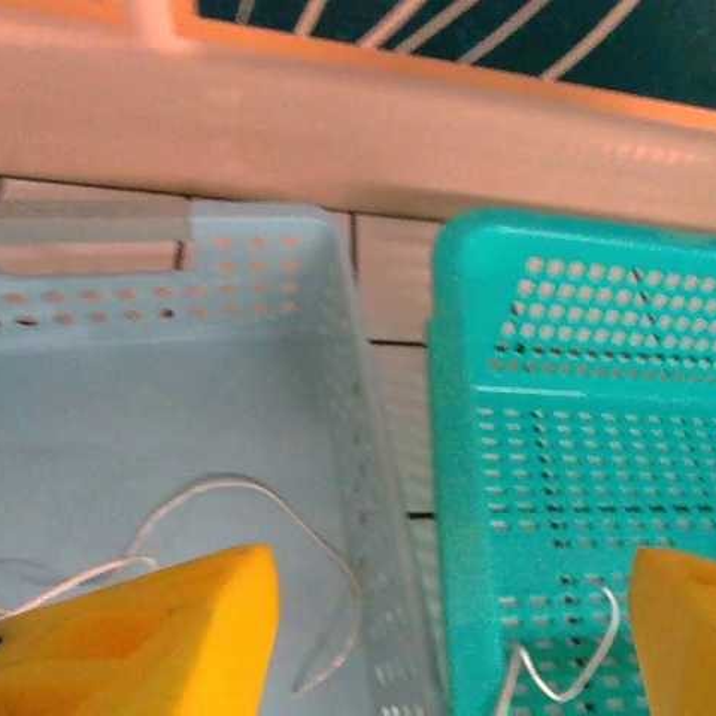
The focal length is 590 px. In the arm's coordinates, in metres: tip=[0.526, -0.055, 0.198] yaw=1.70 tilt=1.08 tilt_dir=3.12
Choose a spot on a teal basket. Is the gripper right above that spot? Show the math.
Teal basket: pixel (709, 396)
Spot straight below the gripper: (333, 687)
Error right in the image: about 0.212 m
Error up in the image: about 0.161 m
Image right, in the arm's axes = (cos(yaw), sin(yaw)) = (cos(1.70), sin(1.70)) = (-0.129, 0.992)
Image up, in the arm's axes = (-sin(yaw), cos(yaw)) = (-0.992, -0.129)
Move = error right * image right + error up * image up = 0.212 * (-0.129, 0.992) + 0.161 * (-0.992, -0.129) = (-0.187, 0.190) m
New position = tip + move = (0.526, -0.055) + (-0.187, 0.190) = (0.339, 0.135) m
Distance to move = sqrt((-0.187)^2 + 0.190^2) = 0.267 m
Lined up (within 0.02 m)? 0.267 >= 0.02, so no
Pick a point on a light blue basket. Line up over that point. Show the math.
Light blue basket: pixel (120, 387)
Spot straight below the gripper: (333, 687)
Error right in the image: about -0.115 m
Error up in the image: about 0.124 m
Image right, in the arm's axes = (cos(yaw), sin(yaw)) = (cos(1.70), sin(1.70)) = (-0.129, 0.992)
Image up, in the arm's axes = (-sin(yaw), cos(yaw)) = (-0.992, -0.129)
Move = error right * image right + error up * image up = -0.115 * (-0.129, 0.992) + 0.124 * (-0.992, -0.129) = (-0.108, -0.130) m
New position = tip + move = (0.526, -0.055) + (-0.108, -0.130) = (0.418, -0.185) m
Distance to move = sqrt((-0.108)^2 + (-0.130)^2) = 0.169 m
Lined up already (within 0.02 m)? 0.169 >= 0.02, so no
